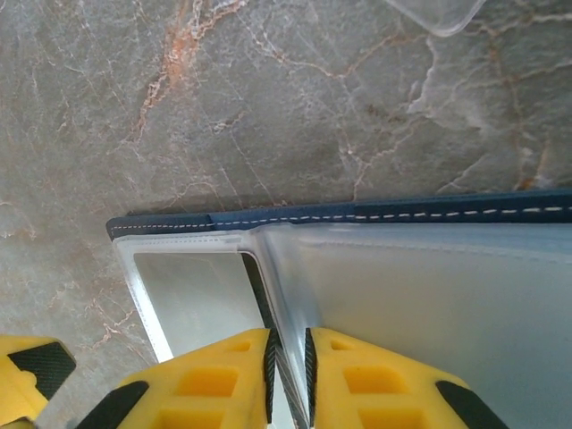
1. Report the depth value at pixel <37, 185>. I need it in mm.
About 163 millimeters
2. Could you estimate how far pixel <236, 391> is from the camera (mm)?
About 60 millimeters
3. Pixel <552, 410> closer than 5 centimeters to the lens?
No
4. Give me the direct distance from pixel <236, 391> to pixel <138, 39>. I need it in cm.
About 9.2 centimeters
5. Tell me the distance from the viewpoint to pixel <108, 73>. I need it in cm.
About 10.8 centimeters
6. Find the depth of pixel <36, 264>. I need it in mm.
About 203 millimeters
